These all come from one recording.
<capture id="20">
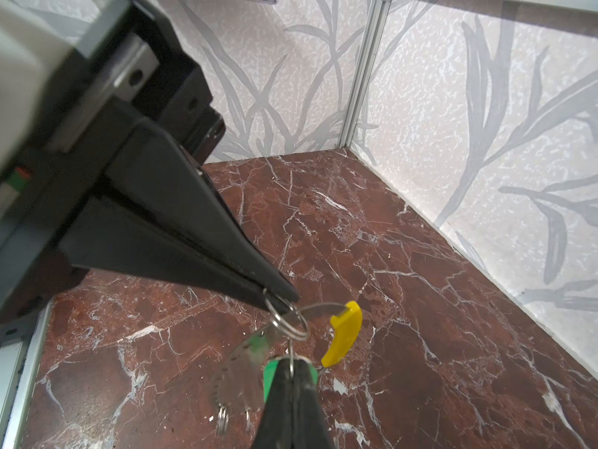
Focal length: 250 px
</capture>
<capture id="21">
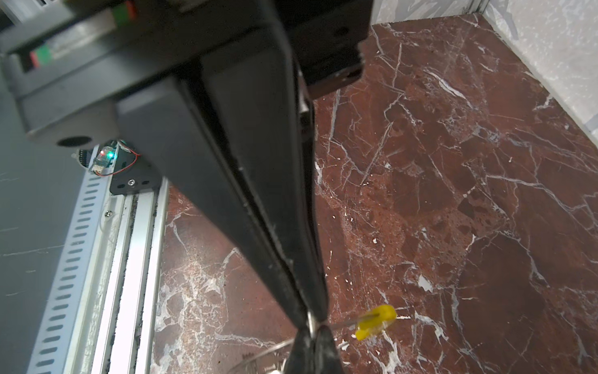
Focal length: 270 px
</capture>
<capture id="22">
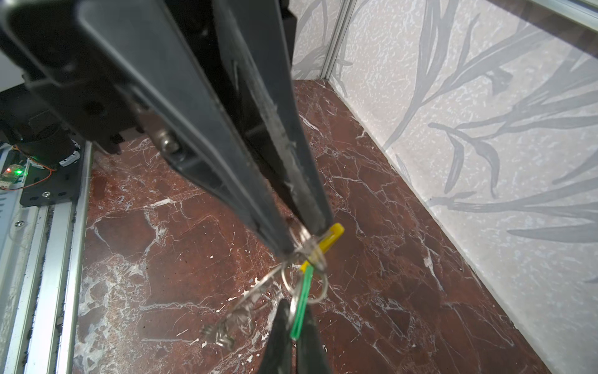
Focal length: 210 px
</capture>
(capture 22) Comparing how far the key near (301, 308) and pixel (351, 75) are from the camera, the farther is pixel (351, 75).
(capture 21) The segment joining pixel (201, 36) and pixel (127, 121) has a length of 0.026 metres.
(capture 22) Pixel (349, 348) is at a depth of 0.337 metres.
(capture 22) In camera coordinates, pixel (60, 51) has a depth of 0.059 metres.
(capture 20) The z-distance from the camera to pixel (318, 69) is 0.689 metres.
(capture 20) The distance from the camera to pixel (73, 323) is 0.328 metres.
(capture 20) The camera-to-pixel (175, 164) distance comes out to 0.078 metres.
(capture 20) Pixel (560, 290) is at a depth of 0.444 metres.
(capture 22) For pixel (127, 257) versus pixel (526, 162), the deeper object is pixel (526, 162).
